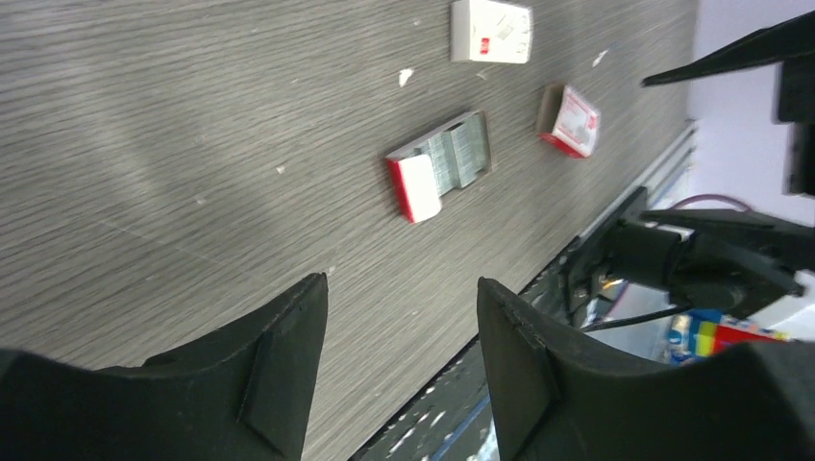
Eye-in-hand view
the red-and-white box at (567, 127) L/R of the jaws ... Right.
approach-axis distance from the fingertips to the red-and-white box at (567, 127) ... 17.3 cm.
